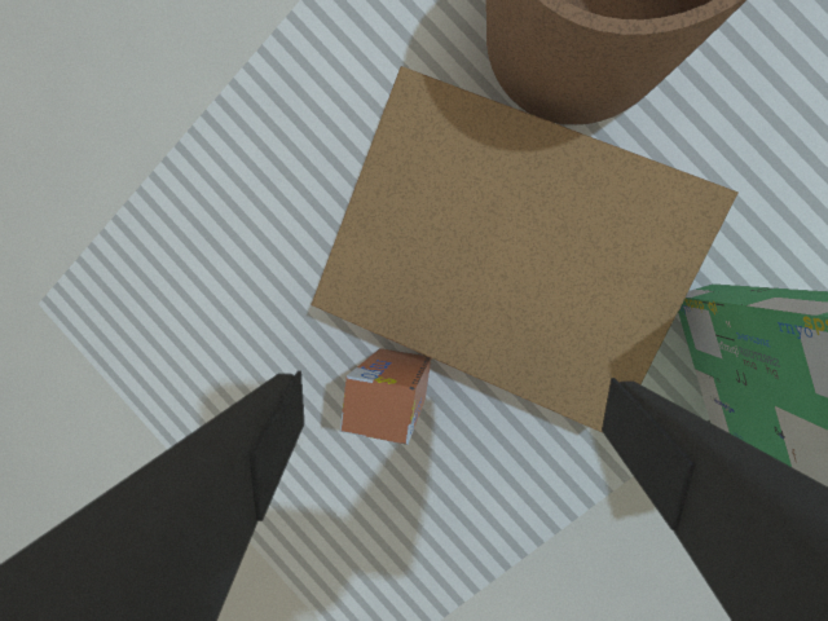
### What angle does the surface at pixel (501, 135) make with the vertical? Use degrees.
around 90 deg

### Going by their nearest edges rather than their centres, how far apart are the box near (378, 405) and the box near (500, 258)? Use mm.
around 5 mm

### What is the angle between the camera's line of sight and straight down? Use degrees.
around 10 deg

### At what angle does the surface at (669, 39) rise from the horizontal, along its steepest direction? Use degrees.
around 90 deg

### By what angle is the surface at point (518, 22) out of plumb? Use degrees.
around 1 deg

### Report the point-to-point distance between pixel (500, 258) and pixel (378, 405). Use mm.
around 90 mm

